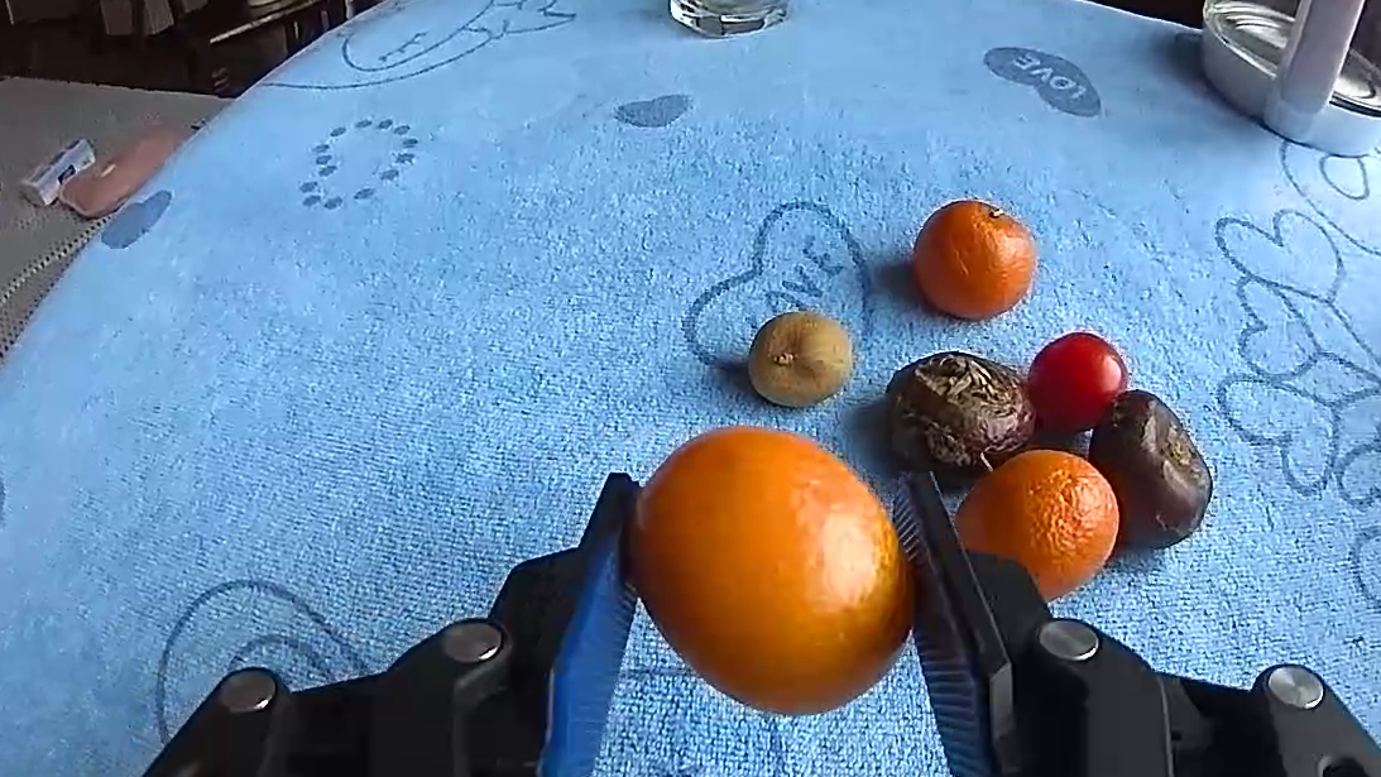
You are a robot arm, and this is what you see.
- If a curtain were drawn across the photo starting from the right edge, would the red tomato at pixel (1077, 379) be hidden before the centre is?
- yes
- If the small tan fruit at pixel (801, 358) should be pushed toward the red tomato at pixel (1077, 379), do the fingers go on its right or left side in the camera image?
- left
